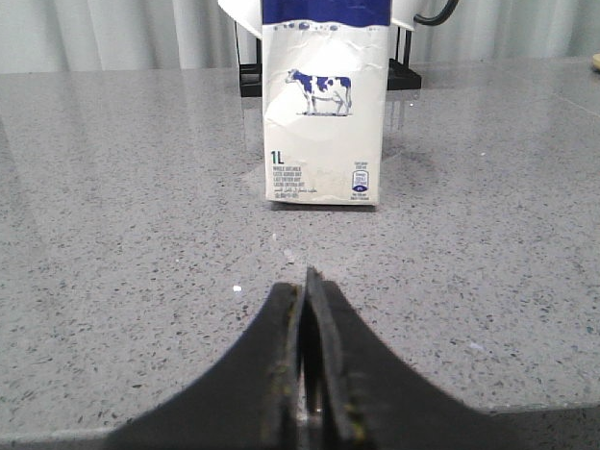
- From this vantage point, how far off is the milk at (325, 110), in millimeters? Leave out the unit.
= 276
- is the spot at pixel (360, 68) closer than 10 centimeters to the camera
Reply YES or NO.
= NO
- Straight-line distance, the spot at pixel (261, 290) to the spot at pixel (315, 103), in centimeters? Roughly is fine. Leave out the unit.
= 11
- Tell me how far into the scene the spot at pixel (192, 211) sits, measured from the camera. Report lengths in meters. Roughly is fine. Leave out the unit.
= 0.31
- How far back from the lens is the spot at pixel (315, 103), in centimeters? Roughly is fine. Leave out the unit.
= 27
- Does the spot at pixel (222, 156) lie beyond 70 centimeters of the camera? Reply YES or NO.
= NO
